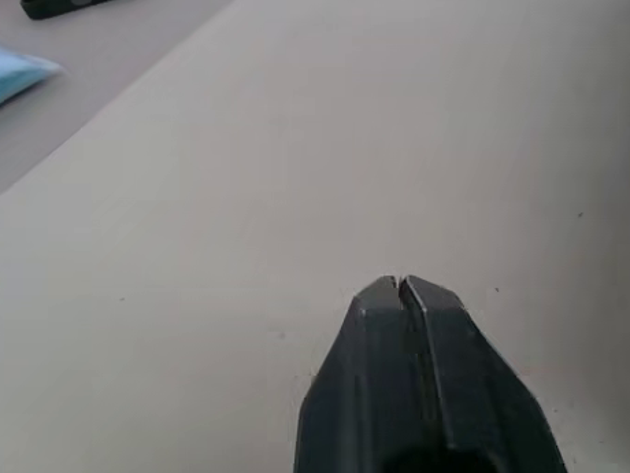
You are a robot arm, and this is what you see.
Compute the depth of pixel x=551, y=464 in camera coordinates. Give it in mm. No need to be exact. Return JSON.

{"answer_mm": 58}

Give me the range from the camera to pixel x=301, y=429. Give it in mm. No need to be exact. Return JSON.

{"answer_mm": 64}

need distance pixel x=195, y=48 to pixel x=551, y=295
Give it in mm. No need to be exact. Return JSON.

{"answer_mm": 208}

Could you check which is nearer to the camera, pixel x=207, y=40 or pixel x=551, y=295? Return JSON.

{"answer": "pixel x=551, y=295"}

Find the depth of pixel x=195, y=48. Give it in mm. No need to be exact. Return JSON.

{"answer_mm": 265}

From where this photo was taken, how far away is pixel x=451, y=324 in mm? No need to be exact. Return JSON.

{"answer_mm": 72}

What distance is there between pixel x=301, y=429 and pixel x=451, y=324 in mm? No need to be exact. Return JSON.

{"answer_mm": 24}

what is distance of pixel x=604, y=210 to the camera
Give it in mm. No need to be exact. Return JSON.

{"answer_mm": 137}

